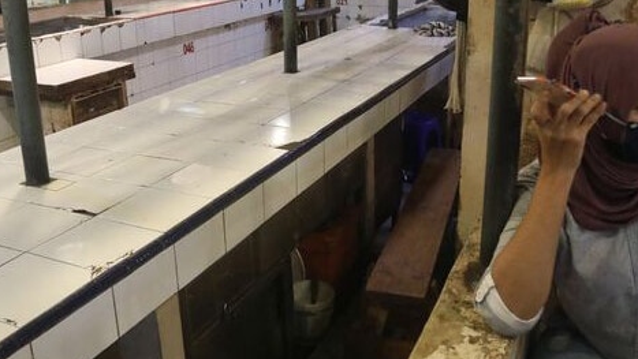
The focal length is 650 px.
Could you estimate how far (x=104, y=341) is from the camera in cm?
229

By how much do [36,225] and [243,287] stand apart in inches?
53.8

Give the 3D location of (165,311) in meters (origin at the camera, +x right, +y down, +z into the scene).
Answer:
(-0.70, 0.60, 3.02)

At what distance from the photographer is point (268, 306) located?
4107mm

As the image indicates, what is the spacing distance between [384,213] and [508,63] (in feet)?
13.2

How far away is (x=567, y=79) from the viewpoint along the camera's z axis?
1897 mm

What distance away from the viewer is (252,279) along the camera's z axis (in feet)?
12.3

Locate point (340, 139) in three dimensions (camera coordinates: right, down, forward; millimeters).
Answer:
(131, -240, 3876)

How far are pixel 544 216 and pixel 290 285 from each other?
105 inches

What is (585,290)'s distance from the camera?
2039mm

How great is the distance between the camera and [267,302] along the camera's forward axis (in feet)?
13.4

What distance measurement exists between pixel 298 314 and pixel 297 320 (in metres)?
0.04

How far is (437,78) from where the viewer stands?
18.8 ft

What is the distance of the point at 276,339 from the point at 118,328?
205cm

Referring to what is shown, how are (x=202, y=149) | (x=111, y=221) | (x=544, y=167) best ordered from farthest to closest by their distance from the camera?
(x=202, y=149), (x=111, y=221), (x=544, y=167)

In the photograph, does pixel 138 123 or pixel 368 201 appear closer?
pixel 138 123

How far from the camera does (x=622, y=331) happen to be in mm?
2068

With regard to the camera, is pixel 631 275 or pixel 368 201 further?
pixel 368 201

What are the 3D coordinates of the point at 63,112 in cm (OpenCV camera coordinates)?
(-195, -51, 492)

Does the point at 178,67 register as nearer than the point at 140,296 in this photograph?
No

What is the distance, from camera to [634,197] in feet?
6.36

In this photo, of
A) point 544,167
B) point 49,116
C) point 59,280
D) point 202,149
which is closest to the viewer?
point 544,167

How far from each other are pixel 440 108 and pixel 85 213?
4.63 meters
